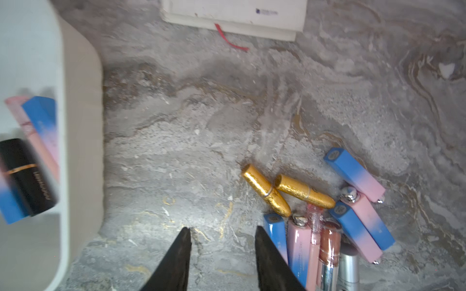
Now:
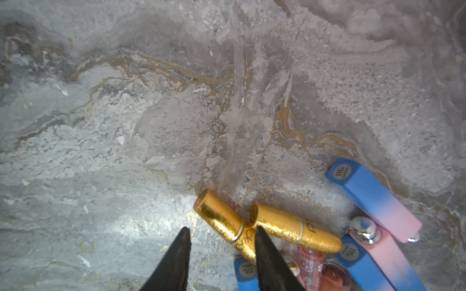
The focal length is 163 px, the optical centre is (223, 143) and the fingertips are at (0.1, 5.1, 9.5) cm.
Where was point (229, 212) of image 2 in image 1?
[262, 179]
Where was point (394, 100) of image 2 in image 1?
[365, 112]
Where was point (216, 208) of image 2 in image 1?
[254, 175]
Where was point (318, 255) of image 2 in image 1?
[319, 209]
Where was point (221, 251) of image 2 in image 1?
[254, 208]
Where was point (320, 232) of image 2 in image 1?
[320, 193]
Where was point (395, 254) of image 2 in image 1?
[369, 210]
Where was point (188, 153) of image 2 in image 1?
[237, 141]
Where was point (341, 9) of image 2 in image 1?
[330, 58]
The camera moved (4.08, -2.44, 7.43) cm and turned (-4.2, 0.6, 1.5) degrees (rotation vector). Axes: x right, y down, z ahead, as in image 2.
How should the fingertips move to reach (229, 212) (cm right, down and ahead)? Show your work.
In image 1: (262, 179)
Lens distortion: small
With the camera's turn undone = (262, 179) rotated by (4.2, -0.6, -1.5) degrees = (260, 166)
Parallax in y = 166 - 212 = -46 px
Pixels from centre = 166 - 143 = 23 px
Depth = (focal length · move down - pixels from centre · move ahead) / parallax = (163 · (-2.44) - 23 · 7.43) / (-46) = (-397.72 - 170.89) / (-46) = -568.61 / (-46) = 12.4 cm
Right of the camera ≈ 0.4 cm
Down from the camera ≈ 4.9 cm
From the fingertips = (right, down, depth) - fingertips = (0.4, 4.9, 12.4) - (0.1, 5.1, 9.5) = (0.3, -0.2, 2.9) cm
Would closing now pinch that exact spot? no
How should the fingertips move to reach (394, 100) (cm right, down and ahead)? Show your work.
In image 1: (365, 112)
Lens distortion: small
With the camera's turn undone = (365, 112) rotated by (4.2, -0.6, -1.5) degrees = (363, 96)
Parallax in x = 363 - 394 = -31 px
Pixels from centre = 363 - 223 = 140 px
Depth = (focal length · move right - pixels from centre · move ahead) / parallax = (163 · 4.08 - 140 · 7.43) / (-31) = (665.04 - 1040.2) / (-31) = -375.16 / (-31) = 12.1 cm
Right of the camera ≈ 12.8 cm
Down from the camera ≈ -3.0 cm
From the fingertips = (right, down, depth) - fingertips = (12.8, -3.0, 12.1) - (0.1, 5.1, 9.5) = (12.7, -8.1, 2.6) cm
Would closing now pinch that exact spot? no
